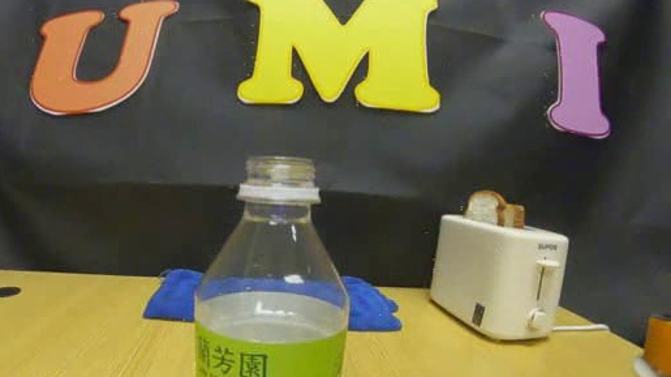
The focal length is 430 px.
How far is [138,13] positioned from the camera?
0.660 meters

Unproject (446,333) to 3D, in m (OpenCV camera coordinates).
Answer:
(0.142, 0.196, 0.470)

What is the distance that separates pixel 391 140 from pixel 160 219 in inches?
15.92

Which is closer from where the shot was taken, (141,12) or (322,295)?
(322,295)

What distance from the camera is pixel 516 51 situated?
712mm

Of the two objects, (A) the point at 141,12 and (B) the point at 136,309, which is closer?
(B) the point at 136,309

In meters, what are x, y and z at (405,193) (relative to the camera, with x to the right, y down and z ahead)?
(0.115, 0.007, 0.676)

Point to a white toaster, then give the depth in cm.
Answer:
(498, 273), 45.8 cm

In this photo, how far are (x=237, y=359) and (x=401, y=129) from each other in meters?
0.613

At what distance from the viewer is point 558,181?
710mm

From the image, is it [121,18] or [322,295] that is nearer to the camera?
[322,295]

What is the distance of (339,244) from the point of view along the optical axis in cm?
66.2

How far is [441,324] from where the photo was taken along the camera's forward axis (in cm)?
50.2

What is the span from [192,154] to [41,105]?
32.9 centimetres

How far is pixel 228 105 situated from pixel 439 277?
1.479 feet

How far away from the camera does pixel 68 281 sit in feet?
1.779

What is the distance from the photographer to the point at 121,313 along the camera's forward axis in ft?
1.400

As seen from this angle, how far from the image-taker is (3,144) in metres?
0.591
